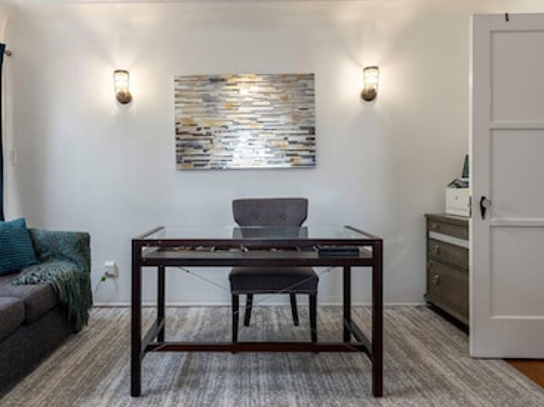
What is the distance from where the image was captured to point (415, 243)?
379 cm

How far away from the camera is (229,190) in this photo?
144 inches

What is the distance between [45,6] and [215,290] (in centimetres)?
286

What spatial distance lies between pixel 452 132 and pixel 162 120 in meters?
2.48

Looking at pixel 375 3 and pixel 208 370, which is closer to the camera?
pixel 208 370

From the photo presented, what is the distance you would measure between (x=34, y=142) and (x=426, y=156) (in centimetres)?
337

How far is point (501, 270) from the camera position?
2.77m

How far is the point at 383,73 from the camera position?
3.72 metres

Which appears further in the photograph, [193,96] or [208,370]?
[193,96]

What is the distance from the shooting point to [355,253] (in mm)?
2195

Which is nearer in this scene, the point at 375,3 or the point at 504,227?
the point at 504,227

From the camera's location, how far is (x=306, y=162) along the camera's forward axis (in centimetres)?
366

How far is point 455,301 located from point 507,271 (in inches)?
22.1

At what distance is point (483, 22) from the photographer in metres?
2.67

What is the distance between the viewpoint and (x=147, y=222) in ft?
12.0

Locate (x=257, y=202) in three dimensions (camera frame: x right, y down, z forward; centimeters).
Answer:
(-12, -2, 312)

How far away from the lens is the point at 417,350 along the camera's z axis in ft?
9.31

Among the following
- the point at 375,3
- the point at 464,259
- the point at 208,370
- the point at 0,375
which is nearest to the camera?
the point at 0,375

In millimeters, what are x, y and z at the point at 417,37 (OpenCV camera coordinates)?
(1226, -1424, 3725)

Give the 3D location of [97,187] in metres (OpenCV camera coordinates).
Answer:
(-1.52, -0.15, 3.63)

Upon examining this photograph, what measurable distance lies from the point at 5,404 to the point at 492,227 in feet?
9.26

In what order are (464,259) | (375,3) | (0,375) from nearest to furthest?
1. (0,375)
2. (464,259)
3. (375,3)

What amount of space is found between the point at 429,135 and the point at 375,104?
52 centimetres
